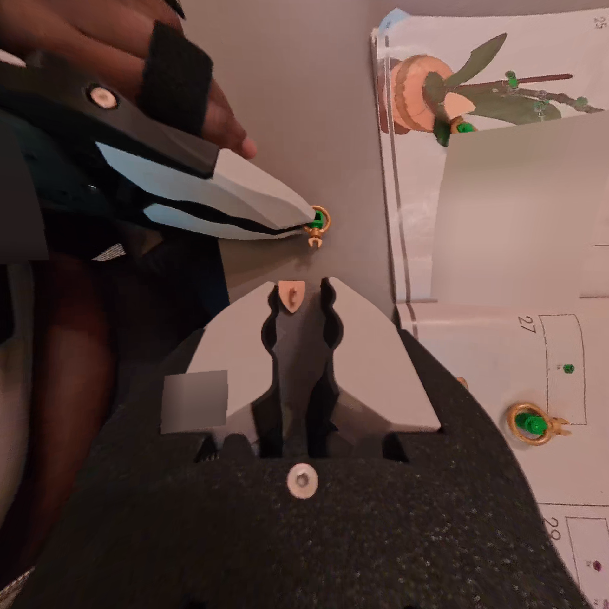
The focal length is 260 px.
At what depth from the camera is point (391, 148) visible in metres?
0.166

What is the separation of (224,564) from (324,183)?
0.175m

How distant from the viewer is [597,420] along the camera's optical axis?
0.125 meters

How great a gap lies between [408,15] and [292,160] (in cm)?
12.7

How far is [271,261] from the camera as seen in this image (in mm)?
158

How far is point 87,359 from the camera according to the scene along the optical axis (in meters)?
0.181

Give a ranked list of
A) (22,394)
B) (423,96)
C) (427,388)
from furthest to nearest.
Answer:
(423,96) > (22,394) > (427,388)

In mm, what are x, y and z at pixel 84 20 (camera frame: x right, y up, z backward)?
(-79, 102, -92)

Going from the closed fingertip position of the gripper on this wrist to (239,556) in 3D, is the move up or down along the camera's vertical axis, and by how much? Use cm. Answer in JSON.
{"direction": "down", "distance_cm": 5.0}

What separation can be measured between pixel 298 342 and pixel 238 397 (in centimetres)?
8.0

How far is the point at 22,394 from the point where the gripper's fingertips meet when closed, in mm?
177

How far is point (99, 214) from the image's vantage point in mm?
147

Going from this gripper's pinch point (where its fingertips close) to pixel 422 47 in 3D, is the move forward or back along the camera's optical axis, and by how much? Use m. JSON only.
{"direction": "forward", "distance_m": 0.032}

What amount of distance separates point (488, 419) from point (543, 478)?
0.349ft

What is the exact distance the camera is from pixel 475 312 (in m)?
0.139

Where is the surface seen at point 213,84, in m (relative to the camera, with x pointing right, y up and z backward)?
(-0.041, 0.100, -0.117)

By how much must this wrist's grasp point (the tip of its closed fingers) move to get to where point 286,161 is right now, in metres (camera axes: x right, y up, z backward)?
(-0.011, 0.085, -0.028)

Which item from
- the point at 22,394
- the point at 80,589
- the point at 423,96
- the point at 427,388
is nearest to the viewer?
the point at 80,589

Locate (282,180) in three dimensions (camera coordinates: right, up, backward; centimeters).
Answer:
(-1.4, 8.2, -16.8)

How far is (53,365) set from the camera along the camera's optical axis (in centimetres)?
16.6

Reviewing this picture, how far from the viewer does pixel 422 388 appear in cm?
7.2

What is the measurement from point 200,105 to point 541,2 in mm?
255

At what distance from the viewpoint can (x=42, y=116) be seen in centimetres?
8.3

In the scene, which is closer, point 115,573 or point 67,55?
point 115,573

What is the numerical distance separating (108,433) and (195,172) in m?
0.091

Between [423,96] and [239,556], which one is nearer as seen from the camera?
[239,556]
